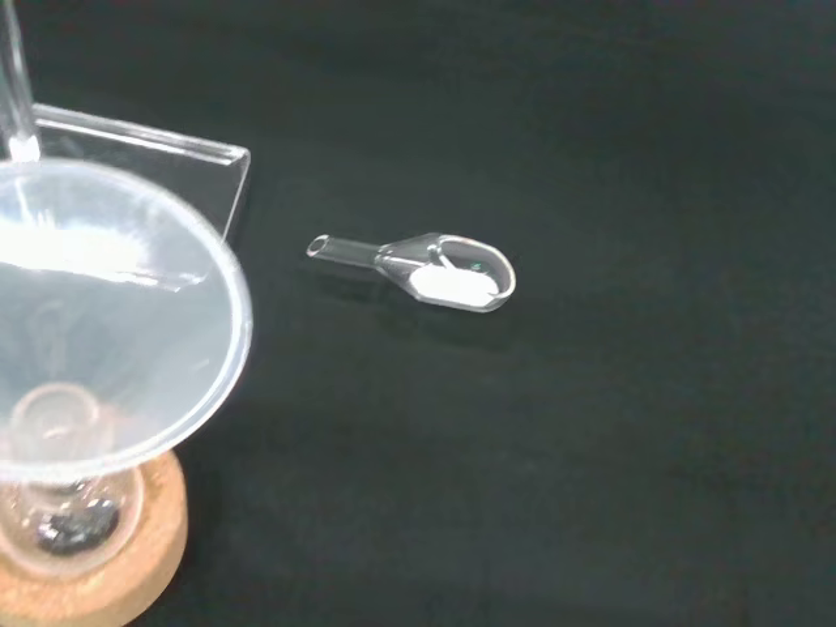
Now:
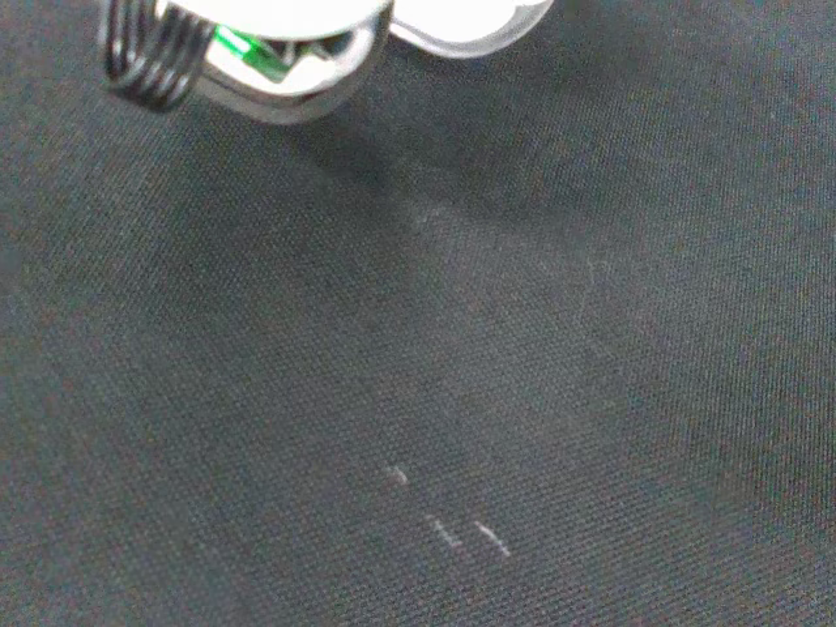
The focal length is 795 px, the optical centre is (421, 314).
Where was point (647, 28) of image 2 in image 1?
[544, 278]
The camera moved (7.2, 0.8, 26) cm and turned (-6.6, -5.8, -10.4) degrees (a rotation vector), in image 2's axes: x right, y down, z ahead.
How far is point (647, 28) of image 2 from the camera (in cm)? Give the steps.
In image 1: (544, 278)
Lens distortion: small
Corrected for the turn = (544, 278) rotated by (6.6, 5.8, 10.4) degrees = (643, 215)
Parallax in y = 215 - 28 = 187 px
Pixels from centre = 215 - 314 = -99 px
Depth = (focal length × move down - pixels from centre × move ahead) / parallax = (795 × 0.8 - (-99) × 26) / 187 = (636 - (-2574)) / 187 = 3210 / 187 = 17.2 cm
